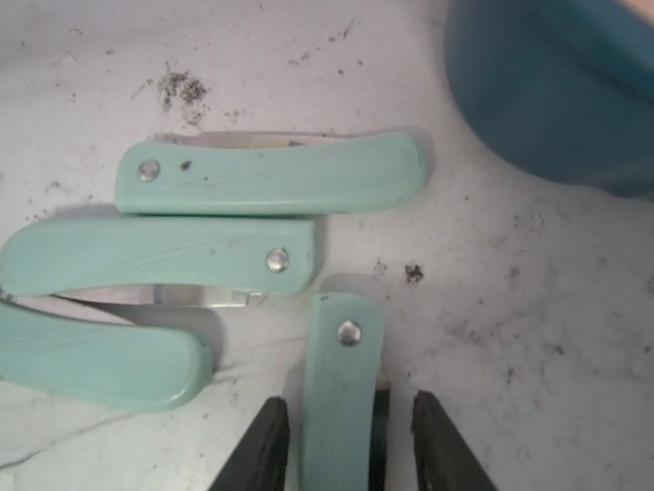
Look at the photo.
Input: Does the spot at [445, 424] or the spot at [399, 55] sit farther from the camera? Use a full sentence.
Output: Between the spot at [445, 424] and the spot at [399, 55], the more distant from the lens is the spot at [399, 55].
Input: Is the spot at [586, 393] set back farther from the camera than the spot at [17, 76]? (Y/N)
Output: N.
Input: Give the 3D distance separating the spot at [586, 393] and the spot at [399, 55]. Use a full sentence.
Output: The distance separating the spot at [586, 393] and the spot at [399, 55] is roughly 11.5 centimetres.
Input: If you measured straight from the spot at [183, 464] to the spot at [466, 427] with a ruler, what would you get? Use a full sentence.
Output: A string stretched from the spot at [183, 464] to the spot at [466, 427] would measure 8.3 centimetres.
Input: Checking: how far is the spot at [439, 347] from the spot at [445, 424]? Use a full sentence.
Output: From the spot at [439, 347] to the spot at [445, 424] it is 2.3 centimetres.
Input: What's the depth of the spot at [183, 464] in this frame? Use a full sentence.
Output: Along the camera's viewing axis, the spot at [183, 464] is 10.4 centimetres out.
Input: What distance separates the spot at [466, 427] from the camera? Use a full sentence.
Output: The z-distance from the camera to the spot at [466, 427] is 9.7 centimetres.
